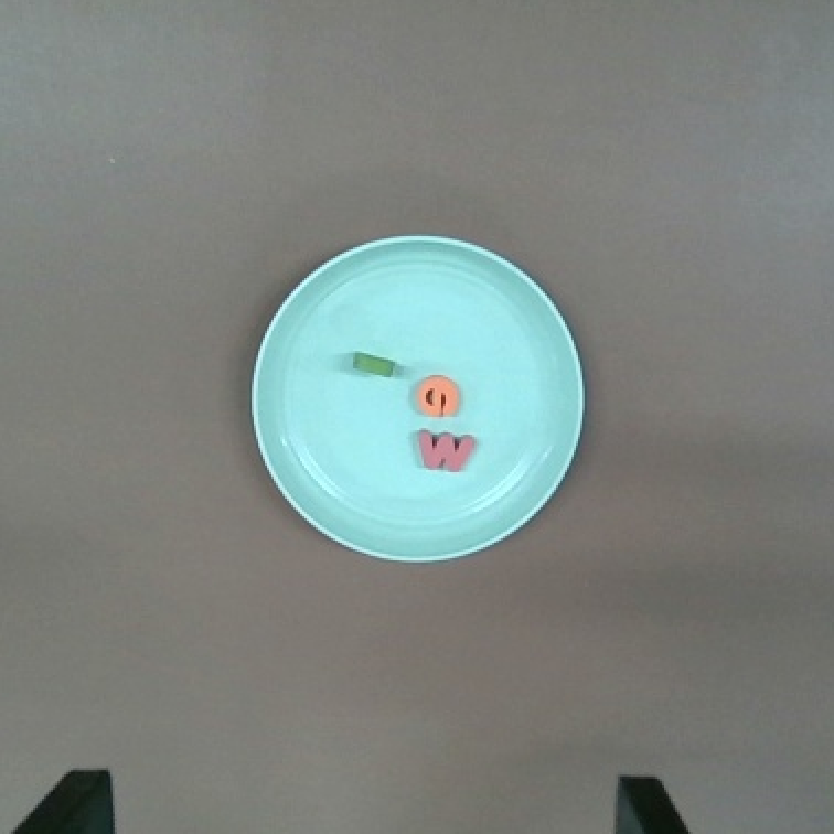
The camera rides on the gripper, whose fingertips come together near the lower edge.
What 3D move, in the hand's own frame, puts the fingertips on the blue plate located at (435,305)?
right: 1.8 centimeters, up: 12.6 centimeters, forward: 36.7 centimeters

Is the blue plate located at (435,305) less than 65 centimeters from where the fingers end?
yes

